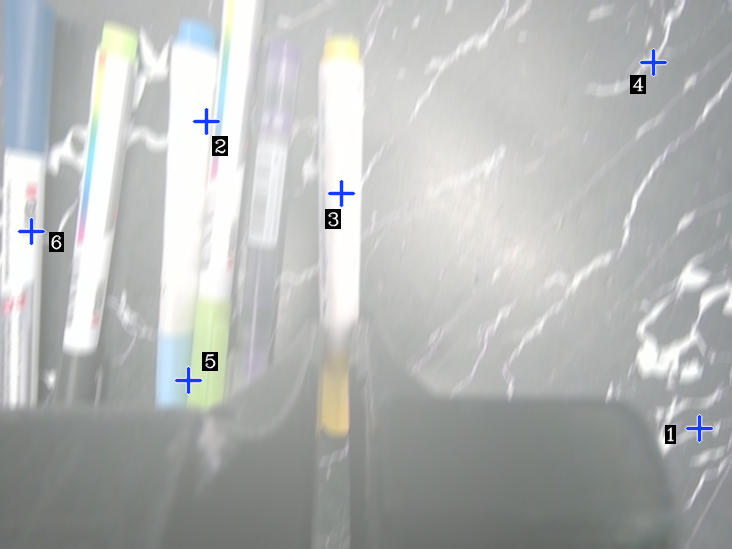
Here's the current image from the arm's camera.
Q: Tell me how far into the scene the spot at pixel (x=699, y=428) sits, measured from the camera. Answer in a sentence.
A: Along the camera's viewing axis, the spot at pixel (x=699, y=428) is 16.2 cm out.
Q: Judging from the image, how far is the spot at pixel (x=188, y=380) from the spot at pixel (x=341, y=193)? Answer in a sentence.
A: The distance of the spot at pixel (x=188, y=380) from the spot at pixel (x=341, y=193) is about 8.1 cm.
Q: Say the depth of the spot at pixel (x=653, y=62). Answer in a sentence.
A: The range from the camera to the spot at pixel (x=653, y=62) is 13.4 cm.
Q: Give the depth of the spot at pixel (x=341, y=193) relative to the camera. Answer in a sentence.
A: The spot at pixel (x=341, y=193) appears at a camera distance of 13.1 cm.
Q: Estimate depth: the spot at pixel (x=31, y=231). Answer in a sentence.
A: The z-distance from the camera to the spot at pixel (x=31, y=231) is 13.9 cm.
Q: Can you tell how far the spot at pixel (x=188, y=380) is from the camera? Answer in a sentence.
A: In camera coordinates, the spot at pixel (x=188, y=380) has a depth of 14.9 cm.
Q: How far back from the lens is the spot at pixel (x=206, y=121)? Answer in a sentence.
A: From the lens, the spot at pixel (x=206, y=121) is about 13.1 cm away.
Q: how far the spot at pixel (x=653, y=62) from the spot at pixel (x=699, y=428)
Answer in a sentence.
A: The spot at pixel (x=653, y=62) and the spot at pixel (x=699, y=428) are 12.7 cm apart.
